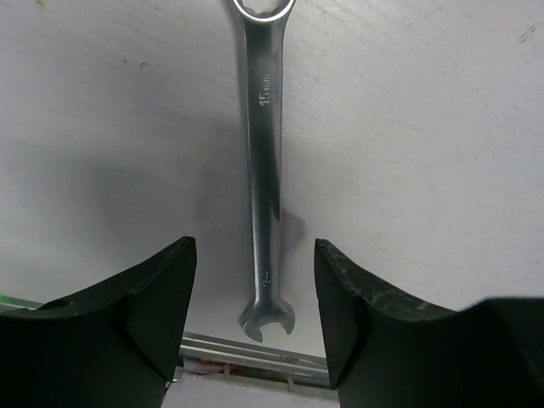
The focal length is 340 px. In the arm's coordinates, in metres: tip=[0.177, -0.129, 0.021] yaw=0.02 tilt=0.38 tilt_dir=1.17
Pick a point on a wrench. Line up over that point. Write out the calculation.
Wrench: at (263, 30)
Spot straight below the gripper: (251, 232)
Gap right in the image ≈ 0.006 m
Gap up in the image ≈ 0.085 m
Image right, in the arm's axes = (cos(yaw), sin(yaw)) = (cos(0.02), sin(0.02)) = (1.000, 0.020)
Image up, in the arm's axes = (-sin(yaw), cos(yaw)) = (-0.020, 1.000)
Move = gap right × image right + gap up × image up = 0.006 × (1.000, 0.020) + 0.085 × (-0.020, 1.000) = (0.004, 0.085) m
Target = tip + move = (0.177, -0.129) + (0.004, 0.085) = (0.181, -0.044) m
Distance to move = √(0.004² + 0.085²) = 0.085 m
Lined up before the move (within 0.02 m)? 0.085 ≥ 0.02, so no
